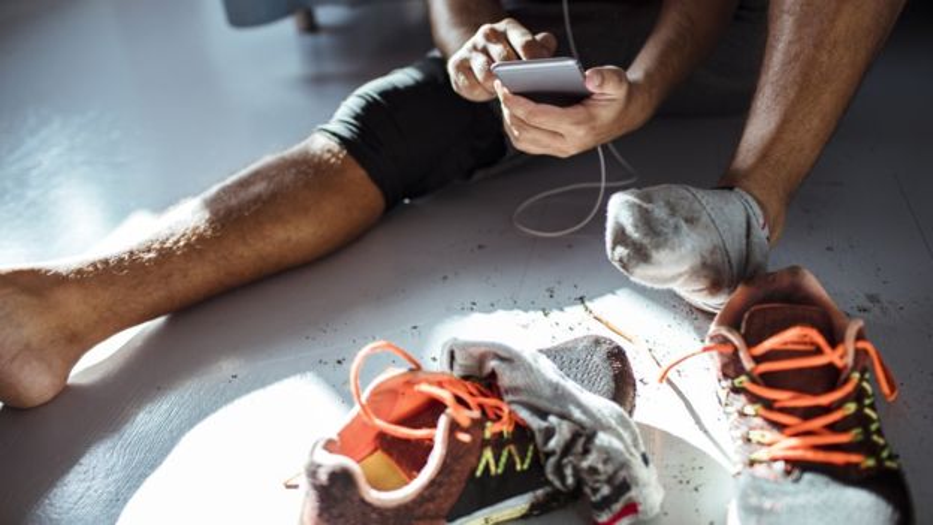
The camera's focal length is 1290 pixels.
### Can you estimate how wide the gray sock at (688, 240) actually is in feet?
0.3

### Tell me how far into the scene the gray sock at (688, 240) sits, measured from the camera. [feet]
4.1

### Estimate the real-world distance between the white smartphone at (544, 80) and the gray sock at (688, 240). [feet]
0.8

